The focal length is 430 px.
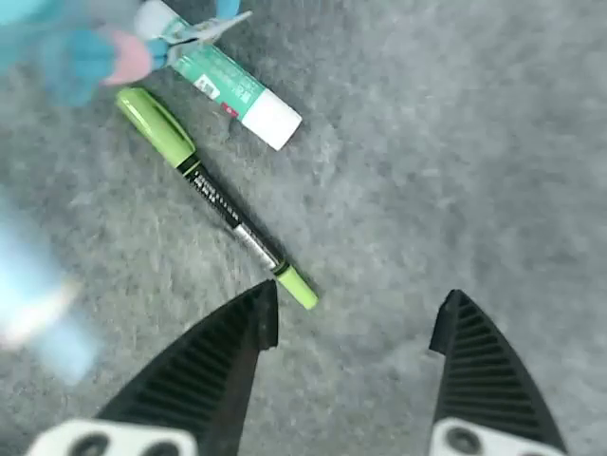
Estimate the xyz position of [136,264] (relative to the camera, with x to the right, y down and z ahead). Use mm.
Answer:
(-92, 19, 224)

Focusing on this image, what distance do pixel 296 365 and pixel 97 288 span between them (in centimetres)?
11.6

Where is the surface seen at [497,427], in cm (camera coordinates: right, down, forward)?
(3.4, 3.7, 7.9)

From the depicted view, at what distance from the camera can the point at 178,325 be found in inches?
9.22

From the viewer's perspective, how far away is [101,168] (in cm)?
21.2

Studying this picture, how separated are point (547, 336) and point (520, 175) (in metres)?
0.099

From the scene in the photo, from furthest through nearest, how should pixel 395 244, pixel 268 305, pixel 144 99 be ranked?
pixel 395 244 → pixel 144 99 → pixel 268 305

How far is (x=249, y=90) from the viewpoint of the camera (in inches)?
7.55

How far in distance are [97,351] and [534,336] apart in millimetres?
249

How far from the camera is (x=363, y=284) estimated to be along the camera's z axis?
0.237 metres

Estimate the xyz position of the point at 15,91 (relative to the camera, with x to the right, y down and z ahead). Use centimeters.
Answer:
(-13.9, -6.4, 20.1)

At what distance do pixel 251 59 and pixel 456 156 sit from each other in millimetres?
114

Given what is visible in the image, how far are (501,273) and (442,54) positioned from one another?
122mm

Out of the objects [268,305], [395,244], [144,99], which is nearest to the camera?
[268,305]

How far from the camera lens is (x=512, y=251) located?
239 mm

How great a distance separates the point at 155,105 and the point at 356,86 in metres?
0.097

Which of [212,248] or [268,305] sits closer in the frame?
[268,305]

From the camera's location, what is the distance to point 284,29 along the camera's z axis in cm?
20.4

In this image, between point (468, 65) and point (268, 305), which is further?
point (468, 65)

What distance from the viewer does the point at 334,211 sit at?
226 millimetres

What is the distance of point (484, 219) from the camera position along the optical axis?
0.233m

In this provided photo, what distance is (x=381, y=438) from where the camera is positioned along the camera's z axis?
26.3 centimetres

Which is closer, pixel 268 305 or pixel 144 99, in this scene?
pixel 268 305
